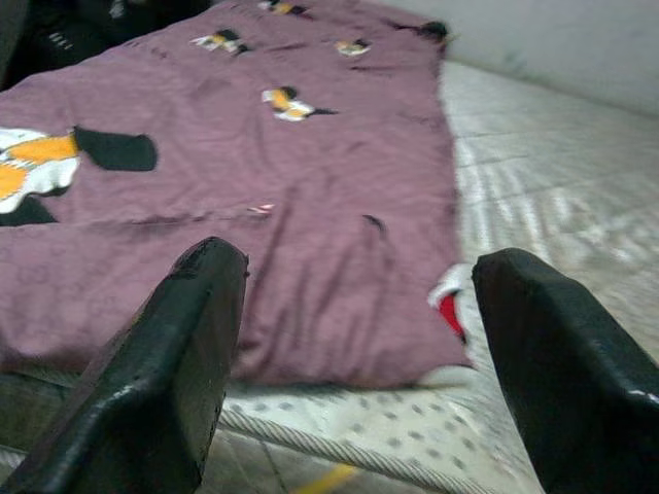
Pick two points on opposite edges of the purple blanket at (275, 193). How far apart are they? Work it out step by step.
Actual size: about 43.9 cm
Edges: (64, 193), (455, 193)
Apparent size = 455 - 64 = 391 px
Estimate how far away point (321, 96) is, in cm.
76.5
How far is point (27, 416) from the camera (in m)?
0.28
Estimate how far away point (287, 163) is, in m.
0.53
